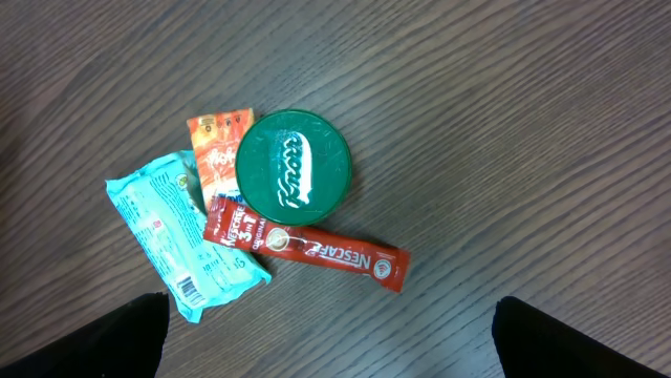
<question>How much higher or lower than the tool line is the green lid at [291, 161], as seen by the wrist camera? I need it in millimeters. Roughly is fine. Answer in JSON. Count down as positive.</question>
<answer>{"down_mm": -5}</answer>
<question>In the direction the gripper is pointing, how far off is the green lid at [291, 161]? I need it in millimeters. Roughly is fine. Answer in JSON.</question>
<answer>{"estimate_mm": 108}</answer>
<question>The barcode at [192, 295] right of the gripper? Answer in JSON.</question>
<answer>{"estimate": false}</answer>
<question>Along the gripper's pointing direction, would the teal packet at [208, 272] lie beyond a 100 millimeters advance? Answer in JSON.</question>
<answer>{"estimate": true}</answer>
<question>Side offset from my fingertips to the teal packet at [208, 272]? I need it in millimeters. Roughly is fine. Answer in JSON. Use signs: + is right.</question>
<answer>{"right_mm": -96}</answer>
